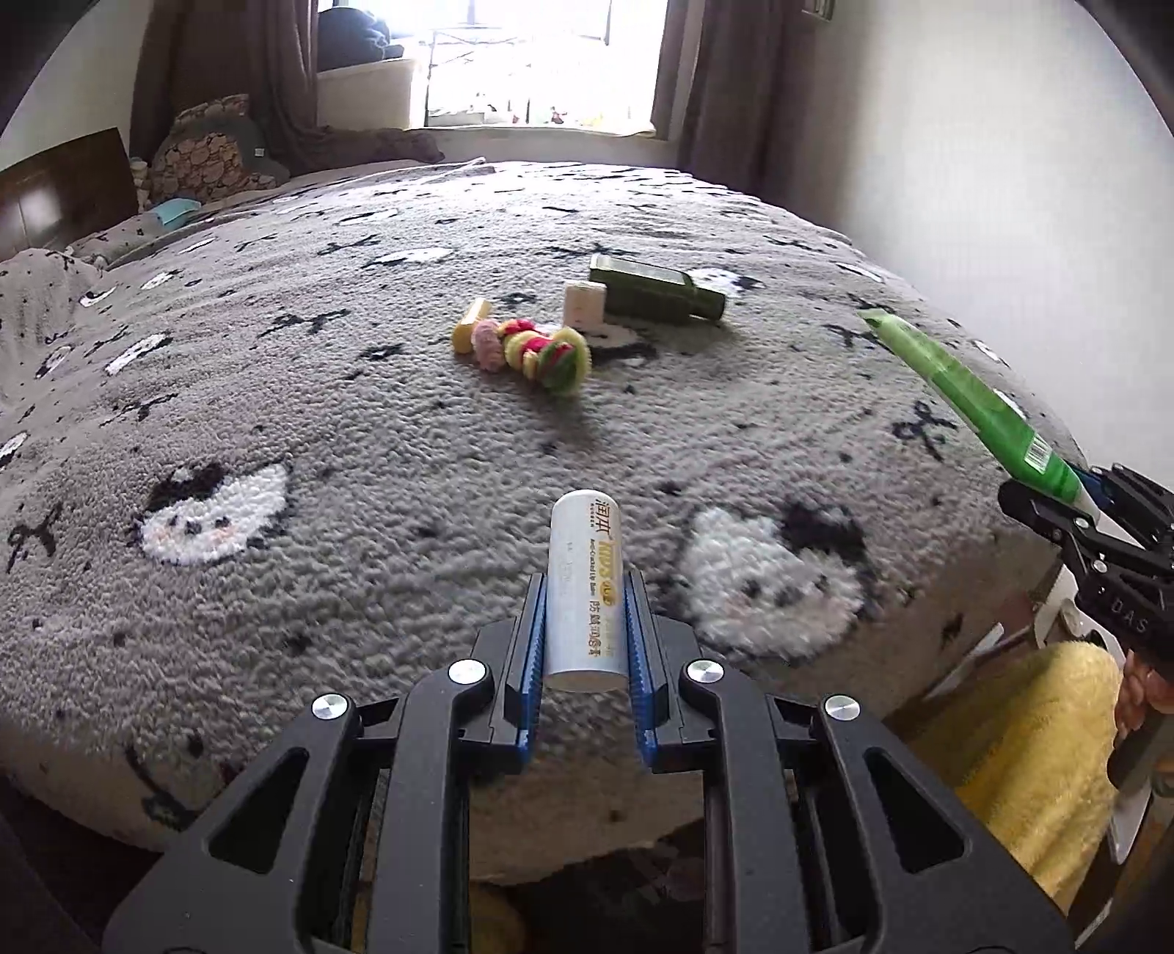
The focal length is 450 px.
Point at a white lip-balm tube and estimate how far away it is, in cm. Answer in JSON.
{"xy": [585, 588], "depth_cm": 10.3}
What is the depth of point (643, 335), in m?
0.296
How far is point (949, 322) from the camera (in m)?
0.480
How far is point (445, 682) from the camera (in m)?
0.074
